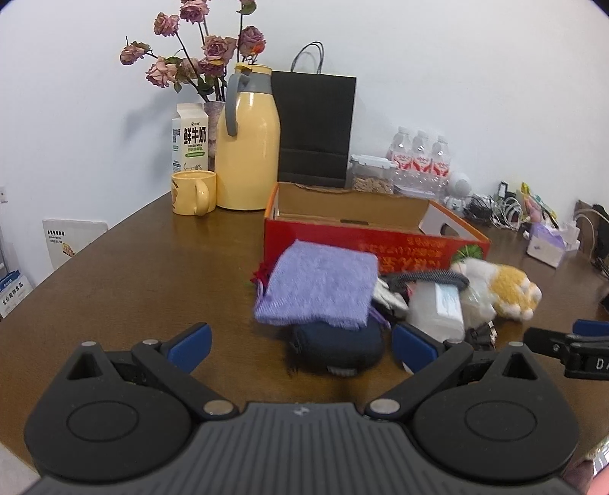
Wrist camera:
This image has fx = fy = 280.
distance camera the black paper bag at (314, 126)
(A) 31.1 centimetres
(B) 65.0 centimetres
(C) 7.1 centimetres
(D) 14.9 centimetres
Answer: B
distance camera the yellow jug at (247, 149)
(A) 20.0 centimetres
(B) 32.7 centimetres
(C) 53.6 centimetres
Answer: C
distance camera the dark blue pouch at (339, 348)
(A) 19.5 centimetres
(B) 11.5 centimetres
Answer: A
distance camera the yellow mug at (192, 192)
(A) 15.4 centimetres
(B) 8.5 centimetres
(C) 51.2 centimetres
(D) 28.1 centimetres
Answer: C
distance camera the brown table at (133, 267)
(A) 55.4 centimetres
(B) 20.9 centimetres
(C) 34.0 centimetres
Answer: C
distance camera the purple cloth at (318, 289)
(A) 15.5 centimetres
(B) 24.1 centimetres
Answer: B
